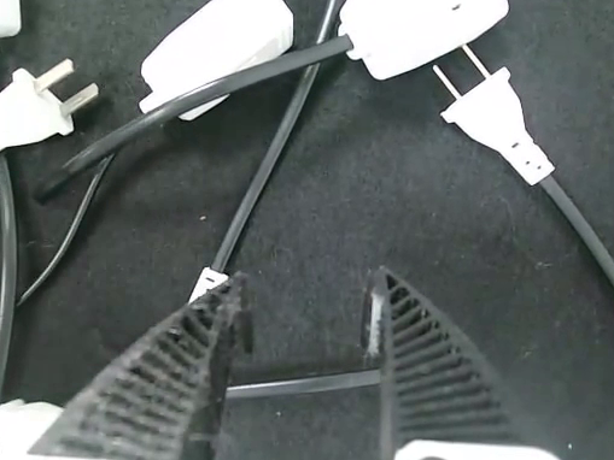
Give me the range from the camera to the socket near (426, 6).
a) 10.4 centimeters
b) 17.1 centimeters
b)

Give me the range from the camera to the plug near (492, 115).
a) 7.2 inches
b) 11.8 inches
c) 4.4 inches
a)

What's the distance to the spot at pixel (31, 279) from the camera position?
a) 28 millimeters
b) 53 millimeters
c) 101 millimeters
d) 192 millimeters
d)

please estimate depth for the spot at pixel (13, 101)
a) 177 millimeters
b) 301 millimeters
a)

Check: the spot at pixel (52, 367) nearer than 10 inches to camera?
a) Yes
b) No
a)

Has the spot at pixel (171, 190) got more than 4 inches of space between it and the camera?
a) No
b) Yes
b)

